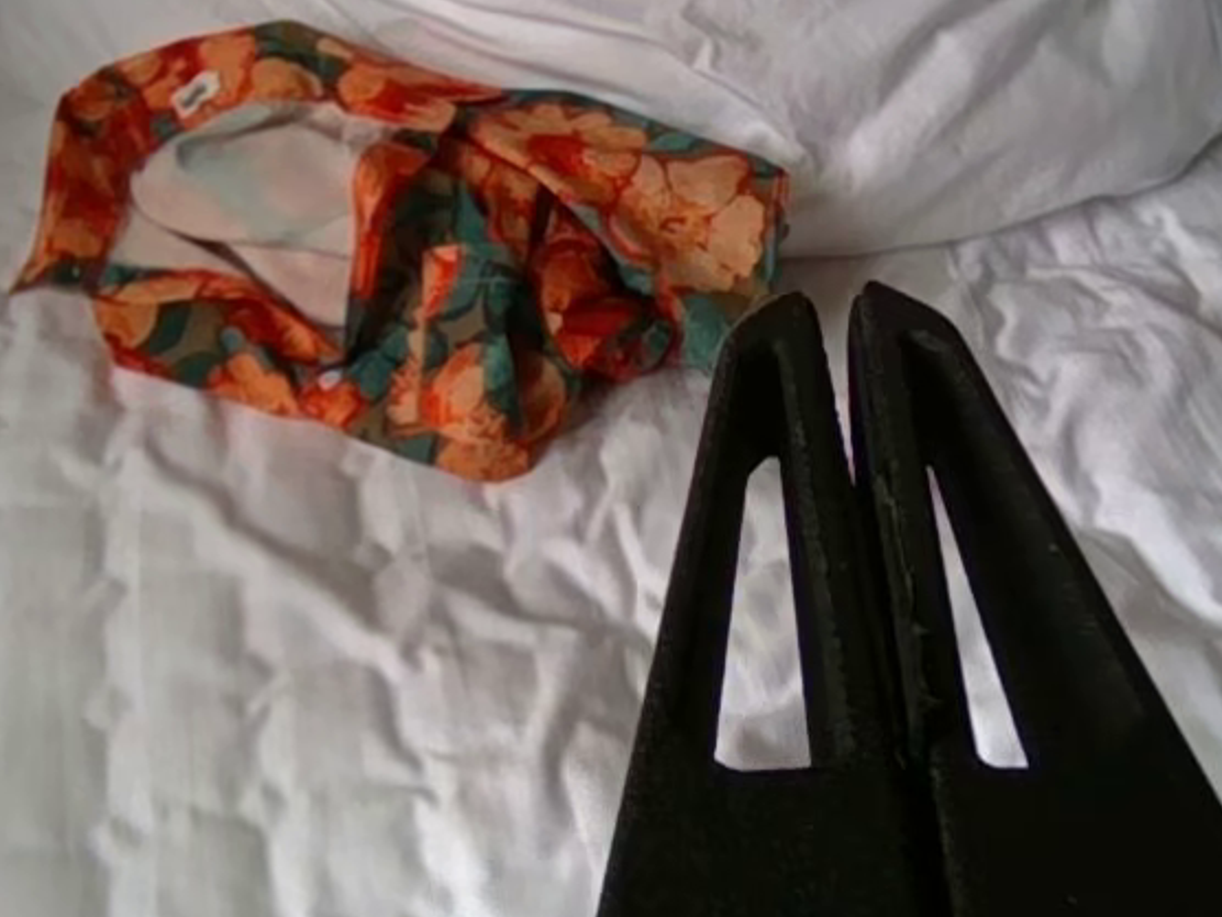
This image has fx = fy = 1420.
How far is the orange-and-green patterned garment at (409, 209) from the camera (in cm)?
80.5
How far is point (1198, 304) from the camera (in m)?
0.828
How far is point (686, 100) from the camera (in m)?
0.807
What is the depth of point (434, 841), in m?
0.599
